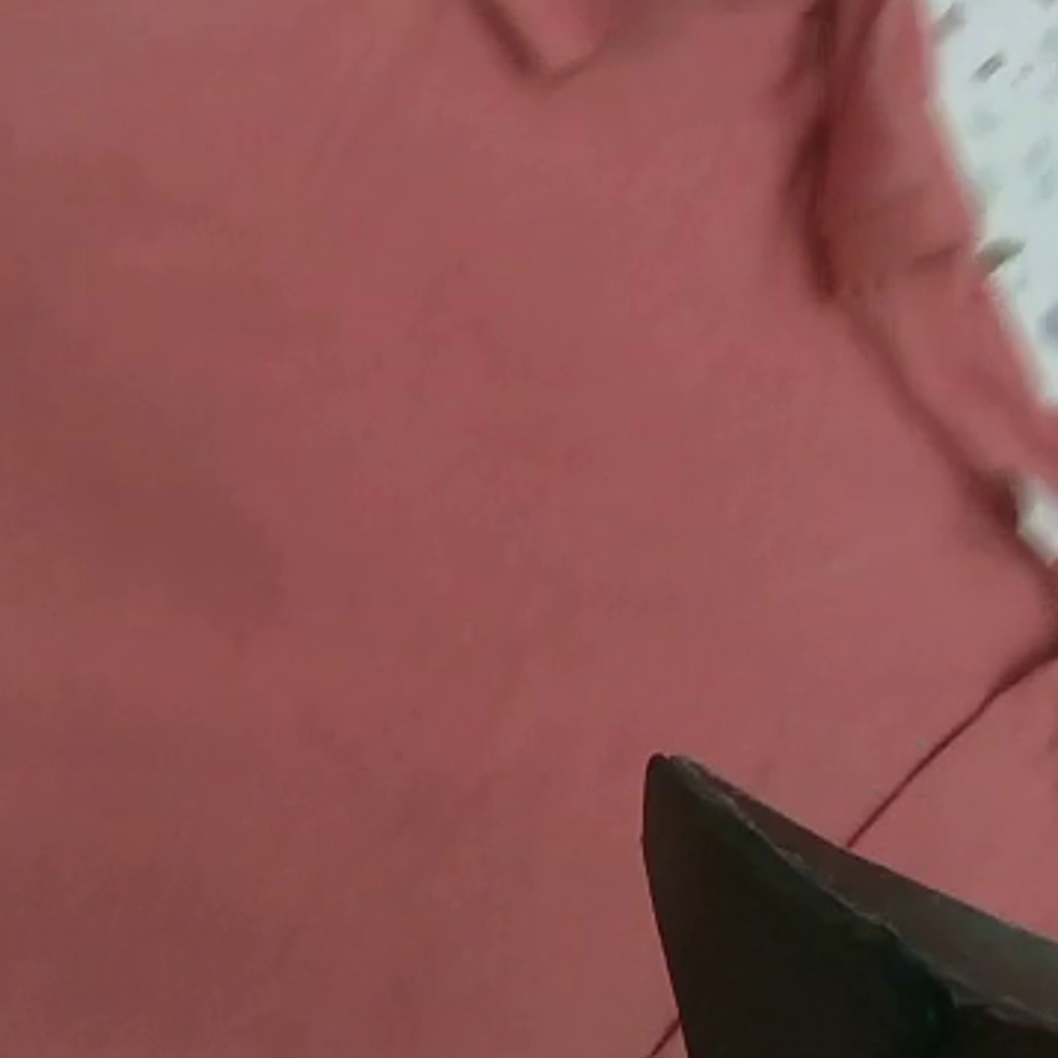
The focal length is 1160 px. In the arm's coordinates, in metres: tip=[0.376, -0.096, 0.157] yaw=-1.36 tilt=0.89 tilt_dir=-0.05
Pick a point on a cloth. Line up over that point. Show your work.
Cloth: pixel (259, 463)
Spot straight below the gripper: (143, 693)
Gap right in the picture ≈ 0.029 m
Gap up in the picture ≈ 0.058 m
Picture right, in the arm's axes = (cos(yaw), sin(yaw)) = (cos(-1.36), sin(-1.36)) = (0.209, -0.978)
Picture up, in the arm's axes = (-sin(yaw), cos(yaw)) = (0.978, 0.209)
Move = gap right × picture right + gap up × picture up = 0.029 × (0.209, -0.978) + 0.058 × (0.978, 0.209) = (0.063, -0.016) m
Goal = tip + move = (0.376, -0.096) + (0.063, -0.016) = (0.439, -0.112) m
Length of the move = √(0.063² + (-0.016)²) = 0.065 m
Already lined up (within 0.02 m)? 0.065 ≥ 0.02, so no
